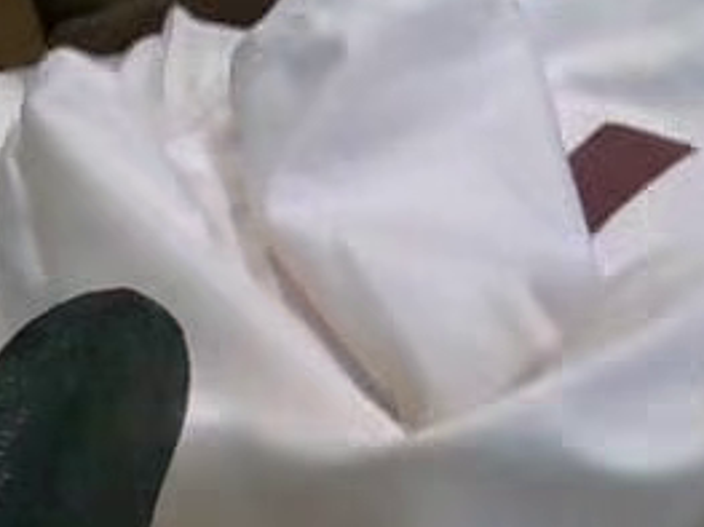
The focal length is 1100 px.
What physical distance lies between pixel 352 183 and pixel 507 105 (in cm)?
3.4

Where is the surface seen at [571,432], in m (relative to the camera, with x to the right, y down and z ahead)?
(0.020, 0.015, 0.097)

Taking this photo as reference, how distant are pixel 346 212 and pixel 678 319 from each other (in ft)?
0.16

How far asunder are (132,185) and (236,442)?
0.05 m

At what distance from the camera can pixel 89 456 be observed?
79 mm

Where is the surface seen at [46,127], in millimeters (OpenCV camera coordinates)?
(-45, -20, 161)

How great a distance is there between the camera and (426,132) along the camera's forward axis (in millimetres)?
160

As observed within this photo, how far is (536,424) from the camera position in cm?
9.7

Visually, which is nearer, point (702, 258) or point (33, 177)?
point (702, 258)

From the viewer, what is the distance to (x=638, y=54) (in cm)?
19.3

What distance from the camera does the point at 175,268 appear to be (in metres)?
0.13

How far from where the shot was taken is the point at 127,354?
0.300 ft

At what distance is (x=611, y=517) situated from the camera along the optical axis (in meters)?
0.10

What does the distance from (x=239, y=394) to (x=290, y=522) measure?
0.69 inches

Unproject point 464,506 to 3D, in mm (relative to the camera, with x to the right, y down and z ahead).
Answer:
(10, 22, 97)

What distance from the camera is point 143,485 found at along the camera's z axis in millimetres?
93

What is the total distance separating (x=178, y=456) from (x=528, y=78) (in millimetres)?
92

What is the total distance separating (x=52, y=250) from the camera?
148 mm

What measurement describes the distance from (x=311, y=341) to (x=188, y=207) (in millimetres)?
32

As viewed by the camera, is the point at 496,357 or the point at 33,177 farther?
the point at 33,177

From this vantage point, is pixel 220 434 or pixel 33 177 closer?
pixel 220 434
